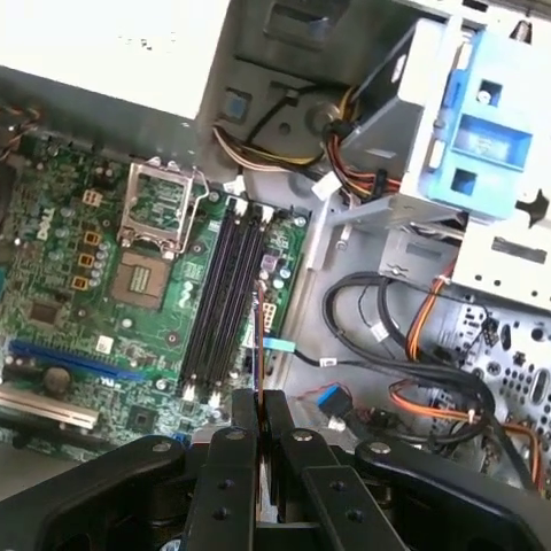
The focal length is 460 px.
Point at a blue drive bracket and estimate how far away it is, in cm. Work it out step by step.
Pixel: (484, 132)
Edges: (462, 208), (511, 40)
Size in the image = sqrt((511 - 462)^2 + (208 - 40)^2) = 175 px
Real size ≈ 8.2 cm
Depth = focal length * real size / size in the image = 460 * 8.2 / 175 = 21.6 cm
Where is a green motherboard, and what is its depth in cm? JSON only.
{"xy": [74, 293], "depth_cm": 36.5}
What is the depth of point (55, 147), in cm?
35.7
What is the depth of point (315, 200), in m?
0.377
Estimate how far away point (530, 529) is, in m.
0.076
